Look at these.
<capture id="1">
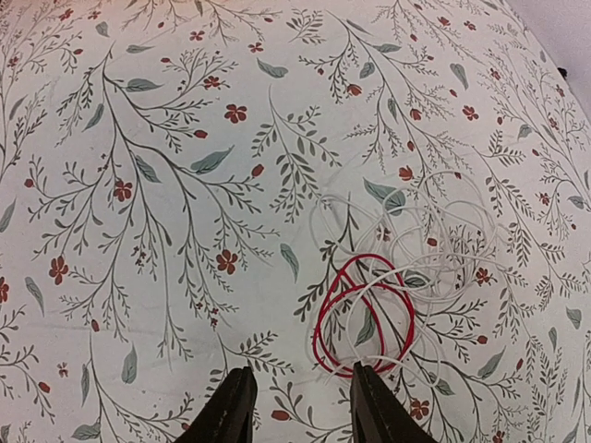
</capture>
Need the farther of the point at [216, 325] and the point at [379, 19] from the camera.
The point at [379, 19]
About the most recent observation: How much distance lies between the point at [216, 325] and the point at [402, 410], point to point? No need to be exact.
137 millimeters
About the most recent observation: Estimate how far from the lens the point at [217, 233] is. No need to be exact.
191 millimeters
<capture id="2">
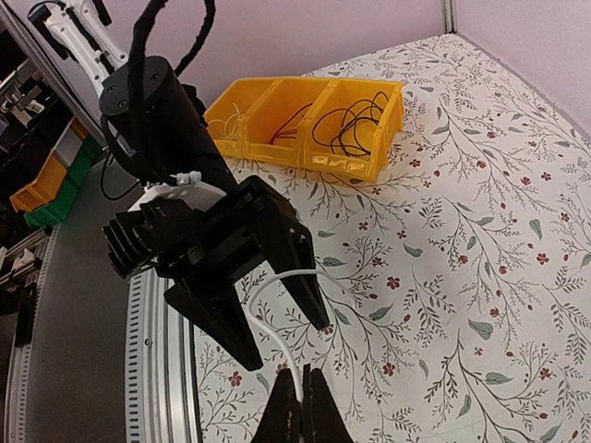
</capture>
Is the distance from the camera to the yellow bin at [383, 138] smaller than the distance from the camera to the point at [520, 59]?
Yes
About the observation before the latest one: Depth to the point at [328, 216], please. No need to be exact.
202 millimeters
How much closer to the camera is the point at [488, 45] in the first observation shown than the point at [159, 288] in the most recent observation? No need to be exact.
195 millimeters
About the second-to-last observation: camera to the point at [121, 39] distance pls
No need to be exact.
223 millimeters
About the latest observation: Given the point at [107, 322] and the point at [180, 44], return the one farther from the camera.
The point at [180, 44]
